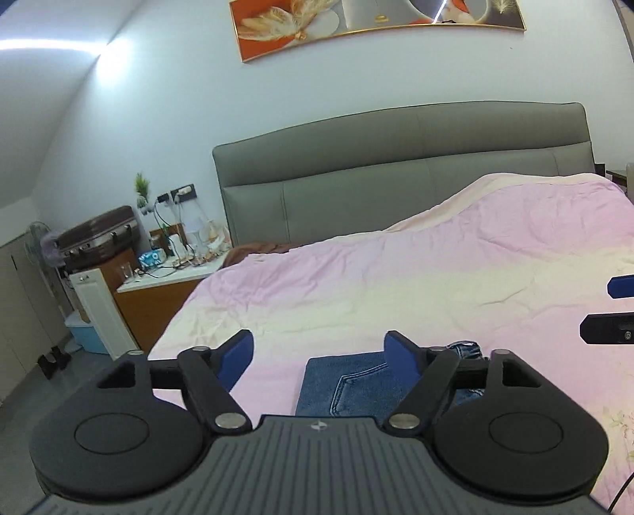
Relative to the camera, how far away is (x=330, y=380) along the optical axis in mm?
508

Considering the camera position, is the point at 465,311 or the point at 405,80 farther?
the point at 405,80

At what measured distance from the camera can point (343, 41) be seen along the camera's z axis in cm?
118.3

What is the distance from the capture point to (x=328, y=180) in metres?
1.301

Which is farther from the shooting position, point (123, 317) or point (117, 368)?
point (123, 317)

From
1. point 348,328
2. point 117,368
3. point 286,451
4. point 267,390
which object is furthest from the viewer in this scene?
point 348,328

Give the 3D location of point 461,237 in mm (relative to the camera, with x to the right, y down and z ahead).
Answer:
(472, -99, 930)

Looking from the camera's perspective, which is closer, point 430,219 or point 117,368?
point 117,368

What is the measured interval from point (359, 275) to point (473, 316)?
368 mm

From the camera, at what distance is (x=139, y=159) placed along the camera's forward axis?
1.558 metres

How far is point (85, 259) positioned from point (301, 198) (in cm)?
139.6

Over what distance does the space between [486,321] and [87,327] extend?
2.328 m

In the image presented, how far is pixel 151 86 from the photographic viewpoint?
1.371 meters

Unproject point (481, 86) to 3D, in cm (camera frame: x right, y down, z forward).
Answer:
(80.9, -91.4, 114.7)

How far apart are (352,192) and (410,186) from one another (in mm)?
258

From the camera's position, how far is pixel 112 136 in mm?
1510

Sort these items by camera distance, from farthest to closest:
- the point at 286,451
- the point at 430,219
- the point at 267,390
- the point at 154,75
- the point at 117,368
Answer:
the point at 154,75 → the point at 430,219 → the point at 267,390 → the point at 117,368 → the point at 286,451

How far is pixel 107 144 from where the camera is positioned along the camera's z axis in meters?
1.535

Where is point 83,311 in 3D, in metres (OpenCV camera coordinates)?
(-1.677, 0.320, 1.577)

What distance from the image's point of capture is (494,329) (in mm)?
584

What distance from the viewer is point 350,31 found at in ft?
3.730

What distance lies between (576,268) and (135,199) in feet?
7.545

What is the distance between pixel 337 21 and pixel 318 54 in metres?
0.216
